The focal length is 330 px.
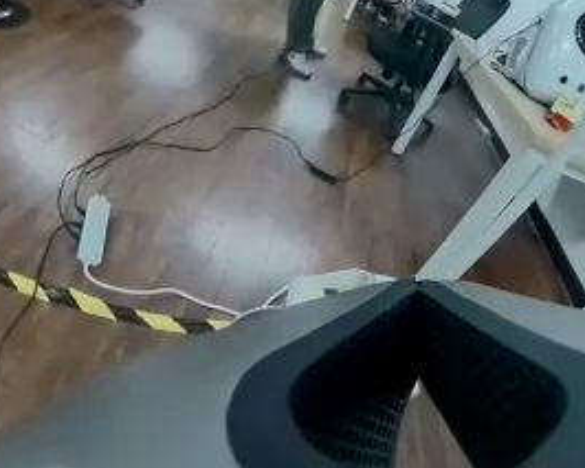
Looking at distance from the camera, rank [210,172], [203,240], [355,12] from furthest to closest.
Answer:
[355,12] → [210,172] → [203,240]

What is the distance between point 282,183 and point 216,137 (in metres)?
0.340

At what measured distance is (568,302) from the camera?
4.288ft

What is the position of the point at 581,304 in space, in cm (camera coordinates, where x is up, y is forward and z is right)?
(-45.9, 125.5, 128.8)

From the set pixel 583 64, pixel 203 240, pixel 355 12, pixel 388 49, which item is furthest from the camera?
pixel 355 12

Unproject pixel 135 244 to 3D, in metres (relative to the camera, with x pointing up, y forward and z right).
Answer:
(-0.050, 1.030, -0.453)

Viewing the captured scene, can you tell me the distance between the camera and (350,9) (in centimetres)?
305.5

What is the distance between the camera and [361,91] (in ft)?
6.022

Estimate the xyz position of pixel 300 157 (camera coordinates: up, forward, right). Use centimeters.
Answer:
(33.3, 148.3, 2.5)

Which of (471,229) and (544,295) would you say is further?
(544,295)

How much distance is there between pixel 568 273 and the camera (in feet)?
4.467

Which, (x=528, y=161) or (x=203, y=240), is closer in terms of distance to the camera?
(x=528, y=161)

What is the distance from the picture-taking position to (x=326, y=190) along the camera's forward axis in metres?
1.405

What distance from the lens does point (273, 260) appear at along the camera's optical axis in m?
1.142

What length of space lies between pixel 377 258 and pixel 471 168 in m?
1.121

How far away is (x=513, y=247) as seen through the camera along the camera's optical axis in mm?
1483

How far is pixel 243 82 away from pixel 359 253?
110.8 cm

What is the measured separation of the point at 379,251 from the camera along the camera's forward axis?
127.6 cm

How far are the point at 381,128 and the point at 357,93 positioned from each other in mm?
265

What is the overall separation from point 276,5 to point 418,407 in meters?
3.091

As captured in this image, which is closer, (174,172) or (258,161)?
(174,172)

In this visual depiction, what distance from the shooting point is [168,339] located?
0.909 meters

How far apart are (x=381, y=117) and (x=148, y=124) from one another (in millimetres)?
1318
